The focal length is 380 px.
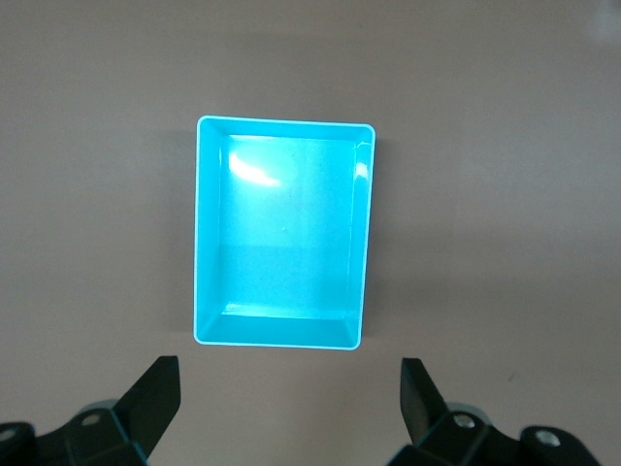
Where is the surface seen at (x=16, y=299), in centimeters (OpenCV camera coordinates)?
(-50.1, 10.5, 62.7)

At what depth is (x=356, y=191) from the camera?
60.4 cm

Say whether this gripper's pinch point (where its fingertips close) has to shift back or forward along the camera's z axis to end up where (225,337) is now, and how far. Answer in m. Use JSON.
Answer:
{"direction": "forward", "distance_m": 0.400}

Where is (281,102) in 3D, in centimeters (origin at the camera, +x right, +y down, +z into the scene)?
(-5.1, -21.6, 60.2)

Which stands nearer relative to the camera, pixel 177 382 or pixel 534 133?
pixel 177 382

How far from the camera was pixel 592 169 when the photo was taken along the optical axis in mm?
628

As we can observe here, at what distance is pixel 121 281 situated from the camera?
2.066 feet

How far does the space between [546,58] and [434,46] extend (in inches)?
7.32

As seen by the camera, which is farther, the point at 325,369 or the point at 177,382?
the point at 325,369

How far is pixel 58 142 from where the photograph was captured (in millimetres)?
599

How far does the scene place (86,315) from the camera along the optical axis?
63.5cm

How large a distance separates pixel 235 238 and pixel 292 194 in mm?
120

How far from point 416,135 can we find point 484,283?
280 millimetres

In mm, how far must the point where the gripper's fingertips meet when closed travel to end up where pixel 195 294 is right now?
405

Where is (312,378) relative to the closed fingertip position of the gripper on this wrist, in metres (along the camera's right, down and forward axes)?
(0.009, 0.186, 0.496)

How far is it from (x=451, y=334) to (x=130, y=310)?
0.56 meters

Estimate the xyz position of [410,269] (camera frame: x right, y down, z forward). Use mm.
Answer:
(166, 55, 641)

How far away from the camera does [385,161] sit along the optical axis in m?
0.62

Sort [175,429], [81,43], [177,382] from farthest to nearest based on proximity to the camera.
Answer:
[175,429], [81,43], [177,382]

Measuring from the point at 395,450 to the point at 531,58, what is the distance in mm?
714

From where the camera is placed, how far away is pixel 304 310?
646 millimetres

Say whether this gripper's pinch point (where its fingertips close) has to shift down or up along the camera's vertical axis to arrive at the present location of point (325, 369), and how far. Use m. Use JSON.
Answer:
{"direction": "down", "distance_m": 0.170}

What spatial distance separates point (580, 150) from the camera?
2.046ft

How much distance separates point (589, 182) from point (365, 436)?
590 mm

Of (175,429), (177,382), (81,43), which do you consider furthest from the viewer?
(175,429)

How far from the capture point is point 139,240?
0.62 meters
